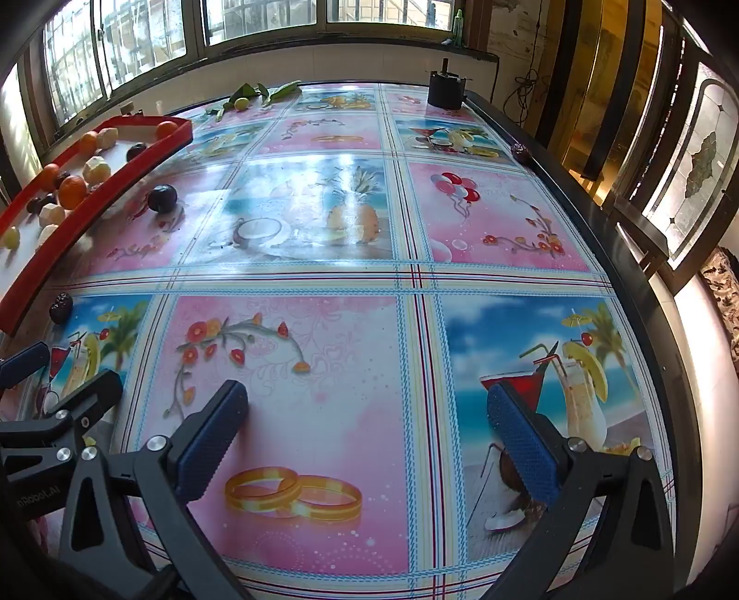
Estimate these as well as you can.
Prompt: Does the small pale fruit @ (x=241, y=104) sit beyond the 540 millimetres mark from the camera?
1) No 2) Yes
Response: 1

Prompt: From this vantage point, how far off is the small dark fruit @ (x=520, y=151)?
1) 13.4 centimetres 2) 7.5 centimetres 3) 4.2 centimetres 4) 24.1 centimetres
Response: 4

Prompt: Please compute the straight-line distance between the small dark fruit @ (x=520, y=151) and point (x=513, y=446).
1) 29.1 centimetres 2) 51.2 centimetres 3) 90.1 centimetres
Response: 1

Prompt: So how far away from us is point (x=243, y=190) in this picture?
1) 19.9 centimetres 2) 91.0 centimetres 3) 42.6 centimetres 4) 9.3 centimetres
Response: 1

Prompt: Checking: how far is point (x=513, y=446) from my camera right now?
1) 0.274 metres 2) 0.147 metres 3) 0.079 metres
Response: 3

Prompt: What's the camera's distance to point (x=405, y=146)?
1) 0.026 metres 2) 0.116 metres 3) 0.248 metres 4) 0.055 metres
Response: 3

